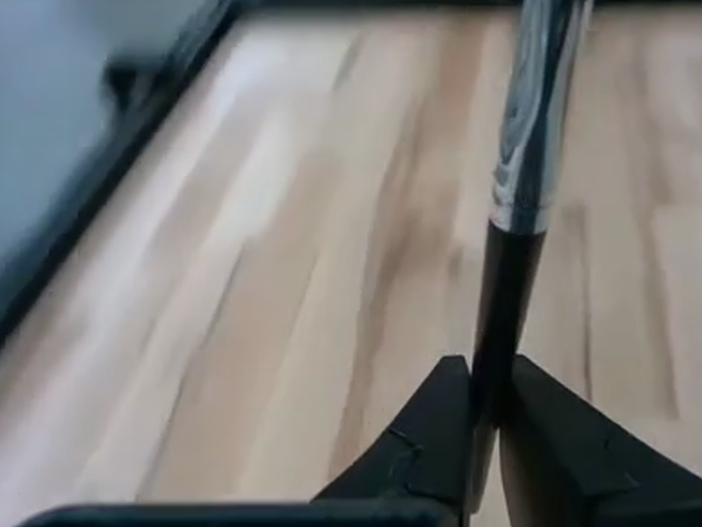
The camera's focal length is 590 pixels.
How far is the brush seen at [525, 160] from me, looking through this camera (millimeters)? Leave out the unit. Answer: 71
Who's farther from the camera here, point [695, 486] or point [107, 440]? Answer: point [107, 440]
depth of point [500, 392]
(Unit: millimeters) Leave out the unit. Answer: 91
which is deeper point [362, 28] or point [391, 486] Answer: point [362, 28]
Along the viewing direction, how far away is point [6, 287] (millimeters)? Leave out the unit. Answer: 419
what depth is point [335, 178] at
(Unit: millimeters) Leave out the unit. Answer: 454
